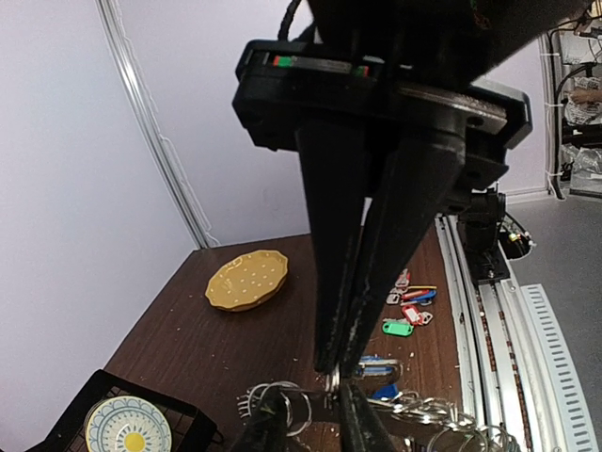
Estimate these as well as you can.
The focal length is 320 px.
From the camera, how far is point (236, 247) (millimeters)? 872 mm
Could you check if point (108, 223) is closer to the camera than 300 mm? no
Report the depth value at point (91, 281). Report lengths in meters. 0.590 m
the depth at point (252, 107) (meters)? 0.089 m
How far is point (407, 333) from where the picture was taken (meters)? 0.444 m
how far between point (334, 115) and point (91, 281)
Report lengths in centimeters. 72.2 cm
